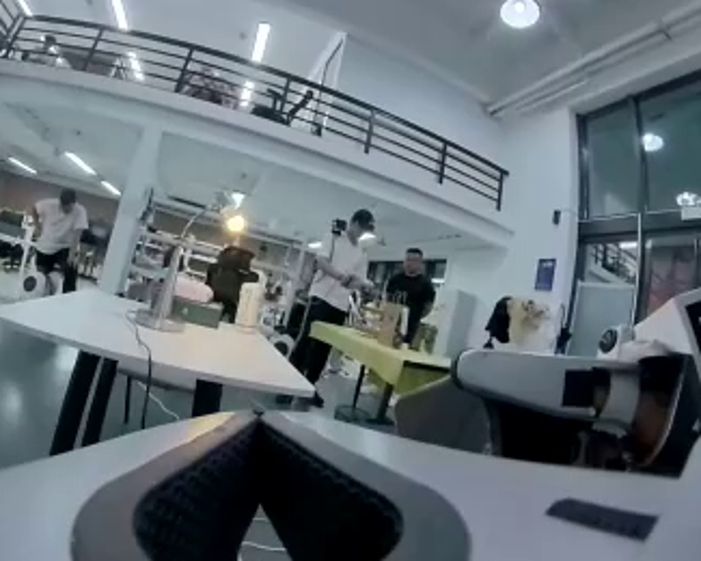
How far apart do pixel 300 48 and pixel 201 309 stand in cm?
622.3

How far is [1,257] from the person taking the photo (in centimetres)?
405.9

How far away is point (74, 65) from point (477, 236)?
245.77 inches

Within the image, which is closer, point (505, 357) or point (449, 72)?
point (505, 357)

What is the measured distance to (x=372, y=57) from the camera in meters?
4.43

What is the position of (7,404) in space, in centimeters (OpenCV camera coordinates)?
(-163.2, 68.6, 100.3)

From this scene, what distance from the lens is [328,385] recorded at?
11.502 feet

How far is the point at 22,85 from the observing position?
216.9 centimetres

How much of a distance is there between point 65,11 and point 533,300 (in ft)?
31.99

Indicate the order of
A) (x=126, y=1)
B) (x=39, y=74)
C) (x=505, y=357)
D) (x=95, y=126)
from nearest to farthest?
(x=505, y=357) → (x=39, y=74) → (x=95, y=126) → (x=126, y=1)

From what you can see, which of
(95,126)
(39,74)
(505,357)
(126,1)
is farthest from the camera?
(126,1)

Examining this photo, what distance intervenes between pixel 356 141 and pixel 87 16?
20.190 ft

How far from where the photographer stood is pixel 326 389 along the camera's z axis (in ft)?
10.85

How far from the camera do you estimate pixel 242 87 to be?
361.2 cm

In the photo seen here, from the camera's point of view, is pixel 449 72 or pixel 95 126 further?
pixel 449 72

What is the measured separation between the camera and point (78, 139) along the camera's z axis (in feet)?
11.85

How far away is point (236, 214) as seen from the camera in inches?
35.30

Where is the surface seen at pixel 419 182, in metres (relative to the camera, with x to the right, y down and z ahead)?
(0.949, -1.285, 4.340)

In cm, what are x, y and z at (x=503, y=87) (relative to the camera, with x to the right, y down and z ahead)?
(287.4, -329.1, 527.1)

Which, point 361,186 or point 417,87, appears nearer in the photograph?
point 361,186

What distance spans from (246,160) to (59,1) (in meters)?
5.64

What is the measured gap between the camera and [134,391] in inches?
70.27

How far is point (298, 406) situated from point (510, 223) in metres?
4.29
